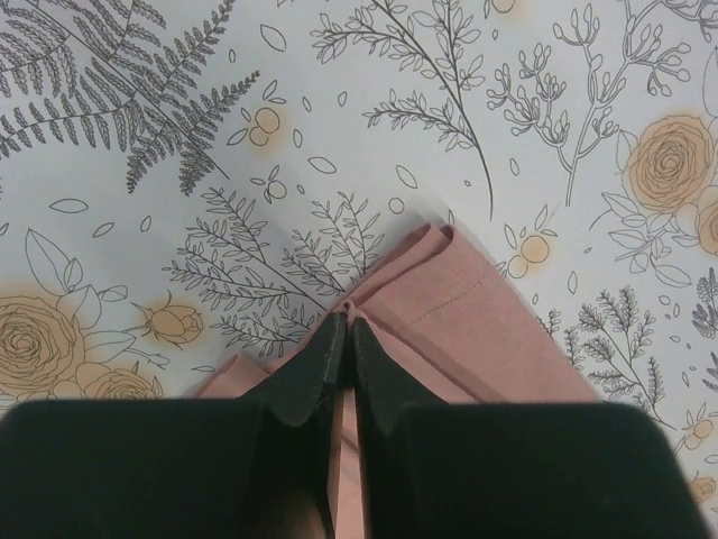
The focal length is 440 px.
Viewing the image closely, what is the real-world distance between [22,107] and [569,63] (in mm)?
193

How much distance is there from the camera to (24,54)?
0.460ft

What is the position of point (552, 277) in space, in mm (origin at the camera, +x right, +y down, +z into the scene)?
(85, 2, 185)

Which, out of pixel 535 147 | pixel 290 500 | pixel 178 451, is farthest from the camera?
pixel 535 147

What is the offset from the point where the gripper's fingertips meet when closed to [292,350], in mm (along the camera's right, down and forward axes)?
(-22, 13, 25)

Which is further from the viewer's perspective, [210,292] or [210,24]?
[210,292]

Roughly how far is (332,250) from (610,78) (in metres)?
0.12

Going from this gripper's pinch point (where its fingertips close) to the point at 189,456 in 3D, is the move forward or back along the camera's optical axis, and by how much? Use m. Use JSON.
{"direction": "back", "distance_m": 0.118}

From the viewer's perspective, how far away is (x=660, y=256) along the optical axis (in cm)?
18.9

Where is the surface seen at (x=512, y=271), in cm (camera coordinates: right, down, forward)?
(6.7, -0.1, 18.1)

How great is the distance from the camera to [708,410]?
8.45 inches

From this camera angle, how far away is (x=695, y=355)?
20.5cm

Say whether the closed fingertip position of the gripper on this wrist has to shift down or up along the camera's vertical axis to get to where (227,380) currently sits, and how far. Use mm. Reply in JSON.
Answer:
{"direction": "down", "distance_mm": 25}

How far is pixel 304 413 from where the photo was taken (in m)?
0.07

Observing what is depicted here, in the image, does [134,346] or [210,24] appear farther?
[134,346]

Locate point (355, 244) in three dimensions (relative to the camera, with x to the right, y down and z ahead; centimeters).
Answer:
(0.2, -1.1, 17.0)

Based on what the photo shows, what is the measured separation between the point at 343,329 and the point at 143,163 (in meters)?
0.09

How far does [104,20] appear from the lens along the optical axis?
0.14m

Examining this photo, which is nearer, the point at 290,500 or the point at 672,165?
the point at 290,500

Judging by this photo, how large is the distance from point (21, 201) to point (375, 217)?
125mm

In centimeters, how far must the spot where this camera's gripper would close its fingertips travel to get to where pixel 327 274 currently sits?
2.9

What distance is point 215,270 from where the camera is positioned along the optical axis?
16.6 centimetres

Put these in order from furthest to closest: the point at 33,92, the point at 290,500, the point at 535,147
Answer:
the point at 535,147 → the point at 33,92 → the point at 290,500

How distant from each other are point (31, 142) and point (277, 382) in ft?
0.42

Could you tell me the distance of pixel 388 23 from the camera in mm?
151

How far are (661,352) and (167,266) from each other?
21.9 centimetres

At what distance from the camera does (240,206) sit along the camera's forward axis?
6.34 inches
